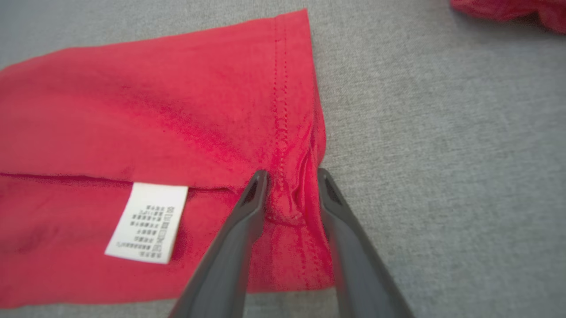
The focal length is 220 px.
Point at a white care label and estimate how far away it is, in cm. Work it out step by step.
Location: (148, 220)
Endpoints: (136, 260), (156, 184)
Size in pixels = sqrt((156 - 136)^2 + (260 - 184)^2) = 79 px
Real size ≈ 3.4 cm
Distance from the camera = focal length * real size / size in pixels = 220 * 3.4 / 79 = 9.5 cm
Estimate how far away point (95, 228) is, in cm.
10.5
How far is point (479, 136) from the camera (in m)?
0.093
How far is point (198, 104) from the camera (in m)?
0.115
